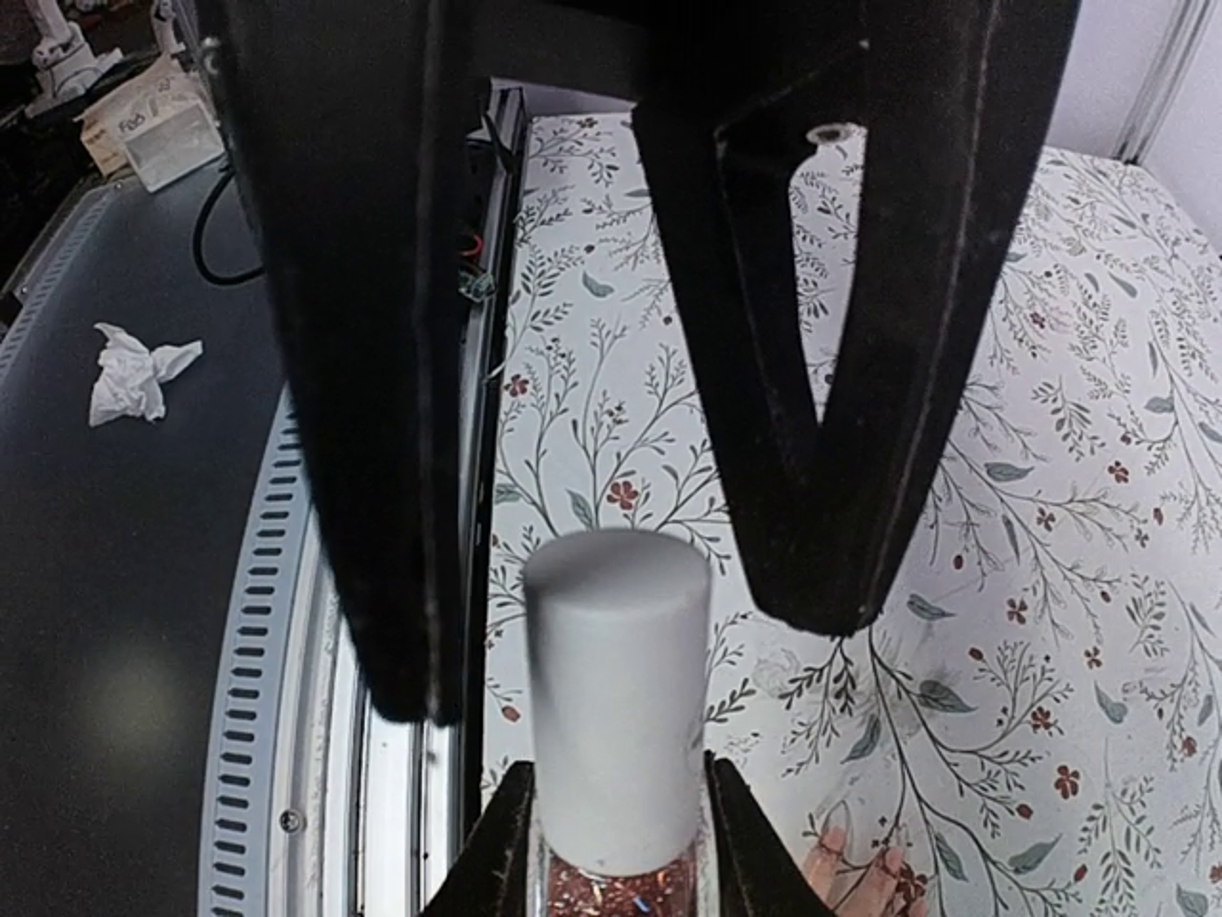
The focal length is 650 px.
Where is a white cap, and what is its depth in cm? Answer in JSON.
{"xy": [617, 597], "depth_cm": 7.5}
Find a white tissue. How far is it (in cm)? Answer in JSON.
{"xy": [125, 390], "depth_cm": 34.8}
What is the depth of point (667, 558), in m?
0.08
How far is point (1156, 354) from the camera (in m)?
0.38
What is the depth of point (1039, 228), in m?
0.45
